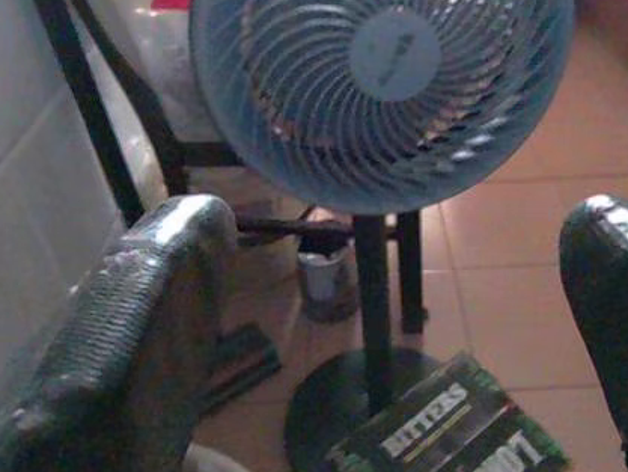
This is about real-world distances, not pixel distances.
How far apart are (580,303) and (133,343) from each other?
0.221 feet

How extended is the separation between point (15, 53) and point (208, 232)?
699 mm

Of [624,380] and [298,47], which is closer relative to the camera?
[624,380]

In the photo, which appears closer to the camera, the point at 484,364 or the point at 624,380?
the point at 624,380

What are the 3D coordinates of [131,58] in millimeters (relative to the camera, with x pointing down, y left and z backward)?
(-218, 222, -754)

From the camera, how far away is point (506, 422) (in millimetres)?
754

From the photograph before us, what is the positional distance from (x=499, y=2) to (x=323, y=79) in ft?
0.410

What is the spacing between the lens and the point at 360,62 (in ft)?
1.256

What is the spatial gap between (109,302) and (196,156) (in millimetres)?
814

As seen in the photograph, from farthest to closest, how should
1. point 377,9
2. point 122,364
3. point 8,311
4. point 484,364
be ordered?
point 484,364, point 8,311, point 377,9, point 122,364

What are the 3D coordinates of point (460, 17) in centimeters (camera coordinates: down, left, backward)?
(-14.0, -9.4, -38.0)

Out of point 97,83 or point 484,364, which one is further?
point 484,364

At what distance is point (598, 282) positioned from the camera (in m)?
0.087

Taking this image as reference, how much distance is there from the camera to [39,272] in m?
0.726

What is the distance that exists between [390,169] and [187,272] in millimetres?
363

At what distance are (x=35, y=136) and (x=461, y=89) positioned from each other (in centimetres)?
52.5

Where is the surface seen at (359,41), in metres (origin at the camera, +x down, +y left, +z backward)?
(-0.122, -0.028, -0.377)

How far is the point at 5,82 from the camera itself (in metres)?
0.665

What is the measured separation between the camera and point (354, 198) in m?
0.435

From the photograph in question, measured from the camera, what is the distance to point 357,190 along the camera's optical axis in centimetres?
43.4

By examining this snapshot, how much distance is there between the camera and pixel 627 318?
3.06 inches

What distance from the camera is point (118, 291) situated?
70 mm

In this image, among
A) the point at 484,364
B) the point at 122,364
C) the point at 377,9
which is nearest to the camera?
the point at 122,364
